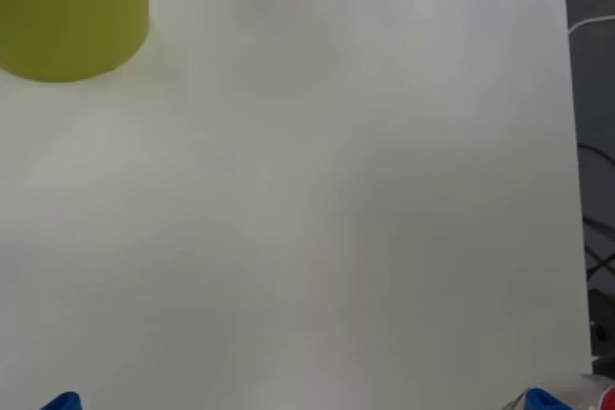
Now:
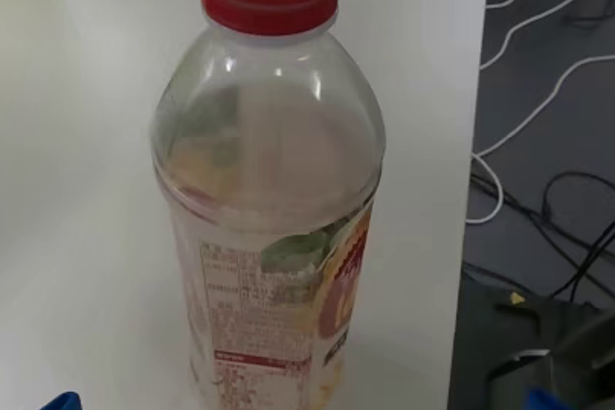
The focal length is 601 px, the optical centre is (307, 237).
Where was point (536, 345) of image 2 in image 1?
hidden
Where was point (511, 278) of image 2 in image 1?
hidden
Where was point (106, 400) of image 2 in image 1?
out of view
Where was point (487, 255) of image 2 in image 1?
hidden
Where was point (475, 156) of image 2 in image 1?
hidden
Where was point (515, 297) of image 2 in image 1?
hidden
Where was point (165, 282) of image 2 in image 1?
out of view
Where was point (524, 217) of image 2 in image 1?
hidden
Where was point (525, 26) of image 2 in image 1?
out of view
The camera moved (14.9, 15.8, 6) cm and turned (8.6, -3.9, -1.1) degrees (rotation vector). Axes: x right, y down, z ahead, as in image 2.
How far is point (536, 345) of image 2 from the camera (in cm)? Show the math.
Same point in image 1: hidden, so can't triangulate
Estimated depth ≈ 92.0 cm
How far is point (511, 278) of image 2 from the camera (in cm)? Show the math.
Same point in image 1: hidden, so can't triangulate
Estimated depth ≈ 126.0 cm
